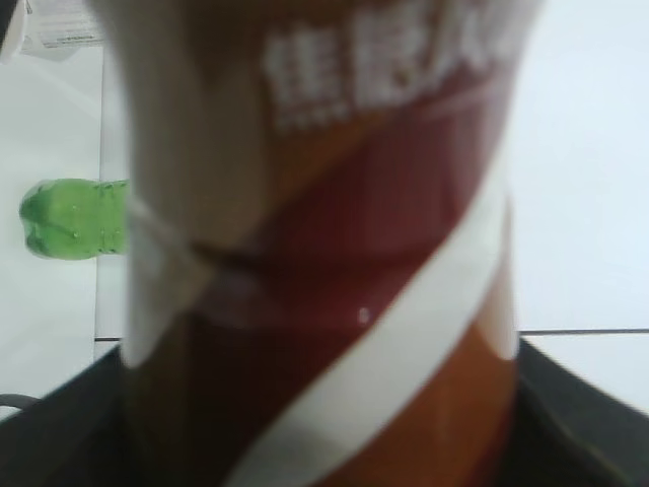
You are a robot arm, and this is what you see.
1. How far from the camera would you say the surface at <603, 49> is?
It's 454 mm away.
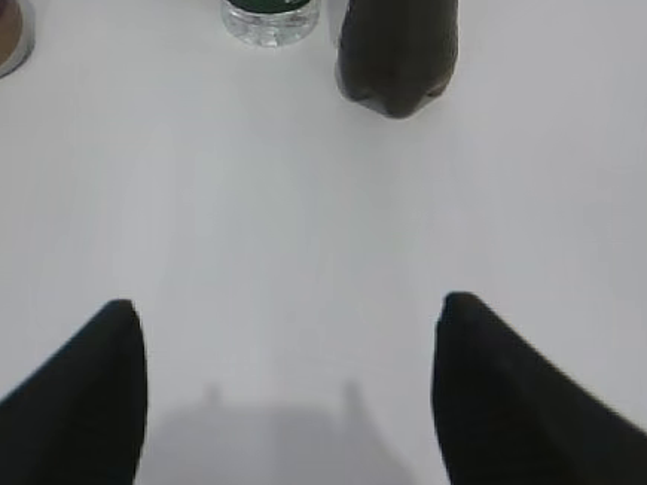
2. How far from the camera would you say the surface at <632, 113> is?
It's 378 mm away.
